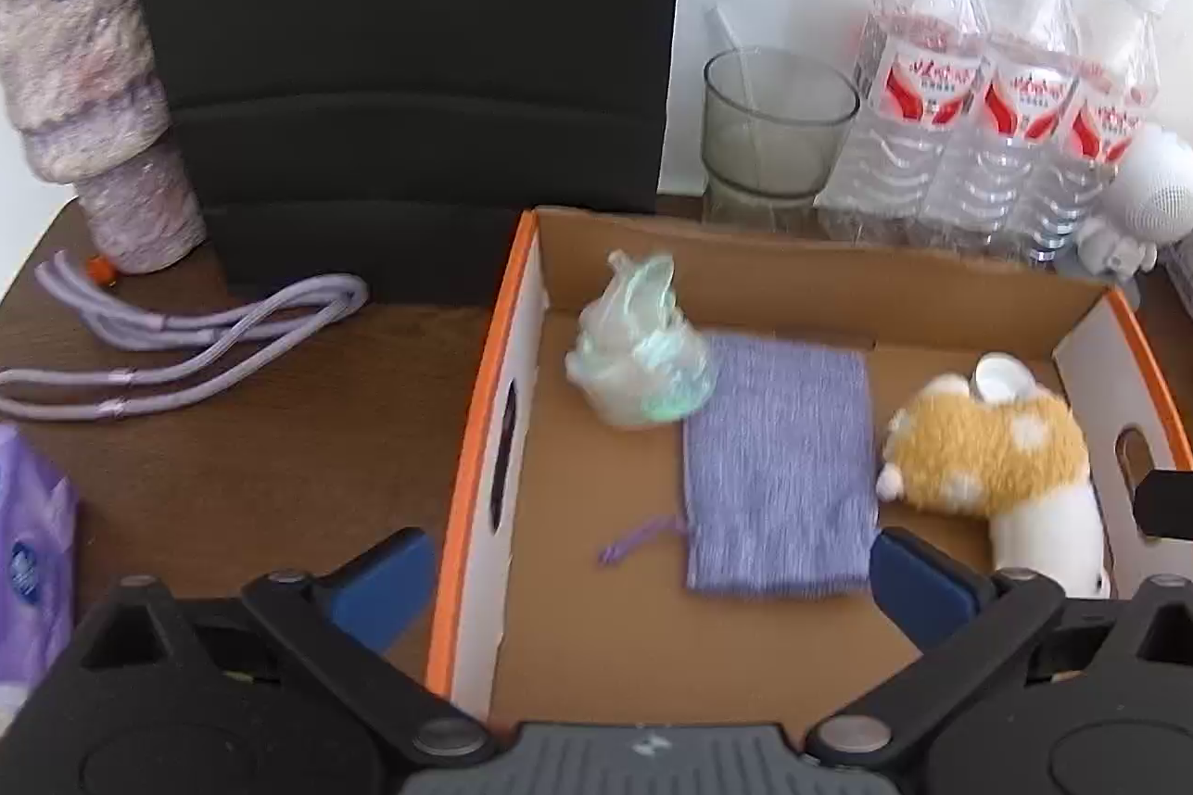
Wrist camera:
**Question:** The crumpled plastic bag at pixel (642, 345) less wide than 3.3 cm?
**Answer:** No

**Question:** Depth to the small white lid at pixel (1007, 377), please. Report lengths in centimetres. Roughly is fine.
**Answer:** The depth is 35 cm.

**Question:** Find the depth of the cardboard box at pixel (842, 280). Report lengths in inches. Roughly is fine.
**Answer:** Estimated at 13 in.

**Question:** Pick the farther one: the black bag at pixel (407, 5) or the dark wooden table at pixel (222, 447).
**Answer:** It would be the dark wooden table.

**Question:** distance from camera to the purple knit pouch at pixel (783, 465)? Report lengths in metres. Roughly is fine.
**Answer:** I'd say 0.31 m.

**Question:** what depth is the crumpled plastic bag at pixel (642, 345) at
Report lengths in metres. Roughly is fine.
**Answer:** I'd say 0.30 m.

